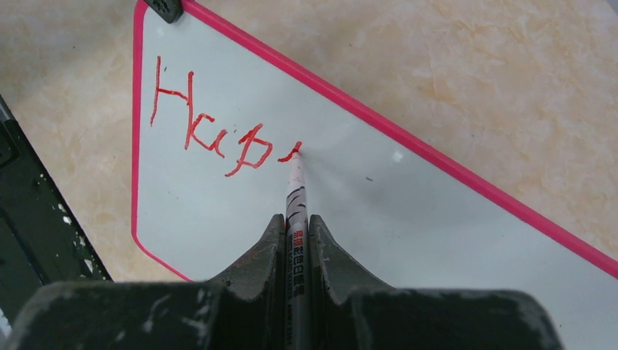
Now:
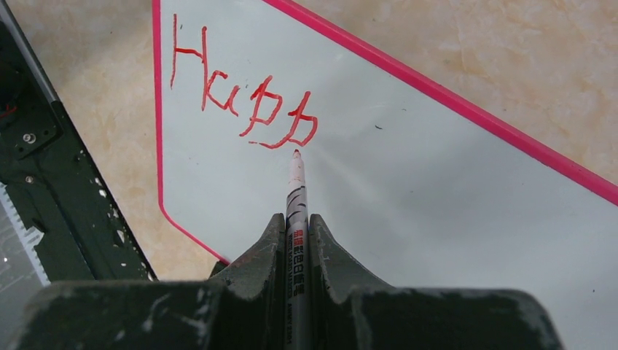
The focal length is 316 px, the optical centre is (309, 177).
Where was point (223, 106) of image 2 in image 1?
[208, 147]
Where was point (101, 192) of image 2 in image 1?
[66, 219]
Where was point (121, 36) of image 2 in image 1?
[85, 52]
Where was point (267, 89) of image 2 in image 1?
[256, 135]
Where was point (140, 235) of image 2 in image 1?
[110, 264]
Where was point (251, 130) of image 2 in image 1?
[237, 172]
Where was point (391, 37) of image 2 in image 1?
[368, 62]
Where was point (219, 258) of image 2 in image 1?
hidden
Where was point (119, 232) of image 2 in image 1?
[87, 261]
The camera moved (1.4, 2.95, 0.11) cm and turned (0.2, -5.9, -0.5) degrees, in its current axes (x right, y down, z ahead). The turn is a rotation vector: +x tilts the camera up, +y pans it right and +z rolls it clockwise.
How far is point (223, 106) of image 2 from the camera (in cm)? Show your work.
In image 1: (208, 147)
Lens distortion: small
Corrected for the turn = (208, 147) rotated by (-0.2, 5.9, 0.5) degrees = (243, 148)
Disparity in y = 148 - 106 = 42 px
Pixels from centre = 148 - 177 = -29 px
Depth = (focal length * move down - pixels from centre * move ahead) / disparity = (316 * 2.95 - (-29) * 0.11) / 42 = (932.2 - (-3.19)) / 42 = 935.39 / 42 = 22.3 cm
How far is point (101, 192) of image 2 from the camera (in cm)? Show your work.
In image 1: (66, 219)
Lens distortion: small
Corrected for the turn = (66, 219) rotated by (-0.2, 5.9, 0.5) degrees = (114, 215)
Disparity in y = 215 - 192 = 23 px
Pixels from centre = 215 - 177 = 38 px
Depth = (focal length * move down - pixels from centre * move ahead) / disparity = (316 * 2.95 - 38 * 0.11) / 23 = (932.2 - 4.18) / 23 = 928.02 / 23 = 40.3 cm
